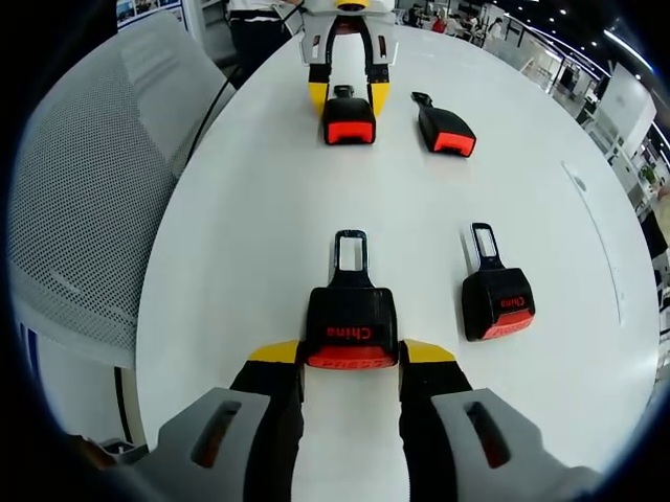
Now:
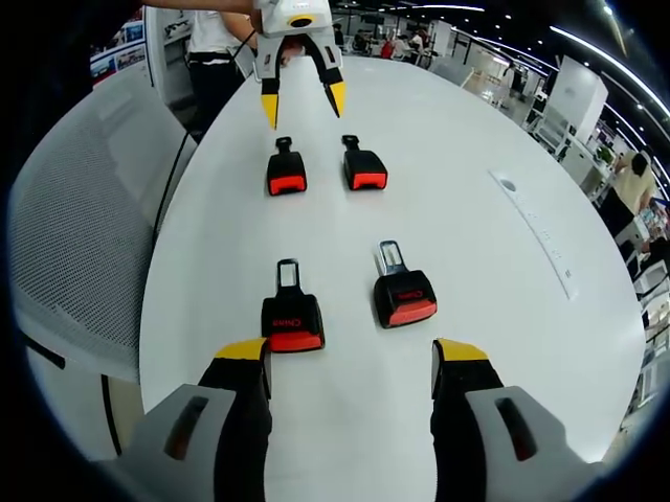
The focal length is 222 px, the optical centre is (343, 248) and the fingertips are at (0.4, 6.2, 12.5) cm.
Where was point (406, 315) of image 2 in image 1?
[503, 329]
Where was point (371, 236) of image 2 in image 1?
[457, 213]
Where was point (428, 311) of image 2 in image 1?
[525, 324]
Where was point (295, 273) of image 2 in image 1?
[361, 252]
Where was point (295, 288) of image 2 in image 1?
[360, 275]
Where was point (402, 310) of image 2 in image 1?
[502, 322]
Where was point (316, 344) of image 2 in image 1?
[387, 363]
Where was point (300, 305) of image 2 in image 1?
[370, 306]
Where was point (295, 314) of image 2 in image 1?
[363, 318]
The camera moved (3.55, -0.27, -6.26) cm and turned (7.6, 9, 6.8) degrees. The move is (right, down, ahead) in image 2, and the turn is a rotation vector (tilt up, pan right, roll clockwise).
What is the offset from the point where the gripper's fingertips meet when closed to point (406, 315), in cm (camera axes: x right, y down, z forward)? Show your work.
Same point in image 1: (503, 329)
Lens distortion: too large to triangulate
Depth by eye ≈ 17.8 cm
Right of the camera ≈ 5.4 cm
Down from the camera ≈ 5.8 cm
From the fingertips = (right, down, depth) - fingertips = (5.4, 5.8, 17.8) - (0.4, 6.2, 12.5) = (5.0, -0.4, 5.3) cm
Is that point where the fingertips would close? no
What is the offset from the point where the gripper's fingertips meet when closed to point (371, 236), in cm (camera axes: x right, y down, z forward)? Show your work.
Same point in image 1: (457, 213)
Lens distortion: too large to triangulate
Depth by eye ≈ 25.1 cm
Right of the camera = (x - centre x) × depth / focal length = (371 - 343) × 25.1 / 222 = 3.2 cm
Down from the camera = (y - centre y) × depth / focal length = (236 - 248) × 25.1 / 222 = -1.4 cm
From the fingertips = (right, down, depth) - fingertips = (3.2, -1.4, 25.1) - (0.4, 6.2, 12.5) = (2.8, -7.6, 12.6) cm
Is that point where the fingertips would close? no
